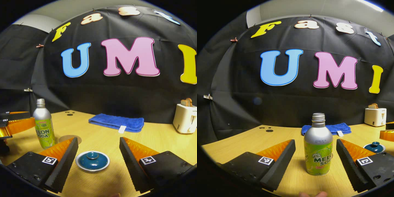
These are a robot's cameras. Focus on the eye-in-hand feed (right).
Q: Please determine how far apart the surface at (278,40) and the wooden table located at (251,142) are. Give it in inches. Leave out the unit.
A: 30.8
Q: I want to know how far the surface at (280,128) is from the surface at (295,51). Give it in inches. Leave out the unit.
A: 24.0
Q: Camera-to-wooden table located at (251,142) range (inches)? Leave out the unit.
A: 13.0
